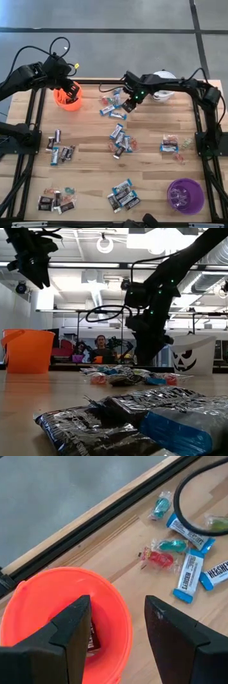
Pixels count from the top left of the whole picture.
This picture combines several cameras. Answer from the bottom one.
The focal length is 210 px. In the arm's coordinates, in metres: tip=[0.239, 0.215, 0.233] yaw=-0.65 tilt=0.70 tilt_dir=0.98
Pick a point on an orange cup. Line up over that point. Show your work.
Orange cup: pixel (22, 607)
Where the gripper would land: (116, 628)
Gap right in the picture: about -0.117 m
Gap up in the picture: about 0.027 m
Picture right, in the arm's axes = (cos(yaw), sin(yaw)) = (cos(-0.65), sin(-0.65)) = (0.796, -0.605)
Picture up, in the arm's axes = (-sin(yaw), cos(yaw)) = (0.605, 0.796)
Move = gap right * picture right + gap up * picture up = -0.117 * (0.796, -0.605) + 0.027 * (0.605, 0.796) = (-0.077, 0.092) m
New position = tip + move = (0.239, 0.215) + (-0.077, 0.092) = (0.162, 0.307) m
Length of the move = sqrt((-0.077)^2 + 0.092^2) = 0.120 m
Lined up already (within 0.02 m)? 0.120 >= 0.02, so no
